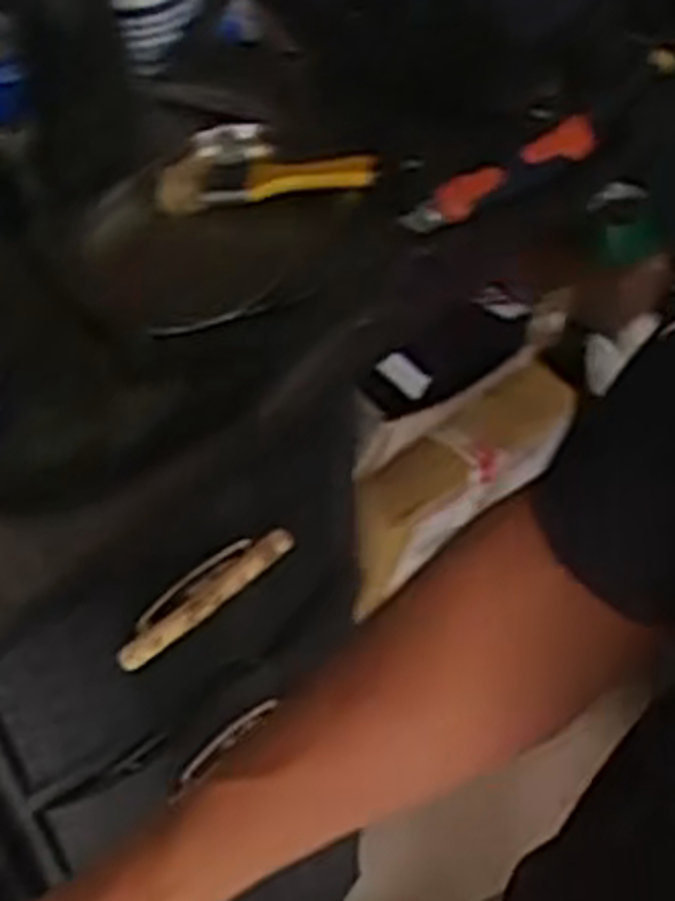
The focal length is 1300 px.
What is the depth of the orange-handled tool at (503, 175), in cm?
88.3
